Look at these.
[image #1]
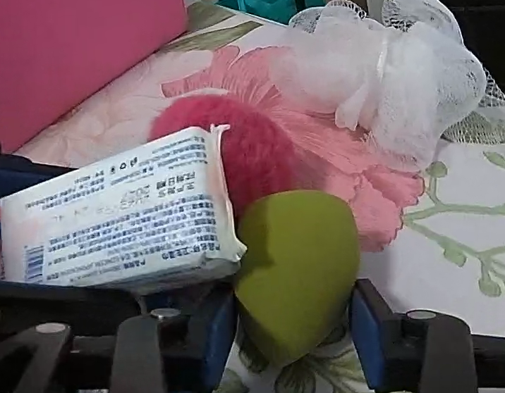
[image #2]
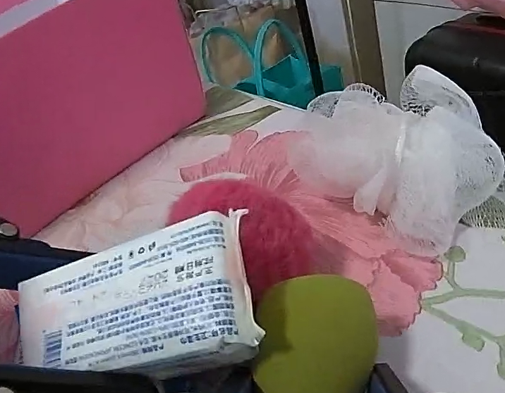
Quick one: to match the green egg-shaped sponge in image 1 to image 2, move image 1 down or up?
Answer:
down
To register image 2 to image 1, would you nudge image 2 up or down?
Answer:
up
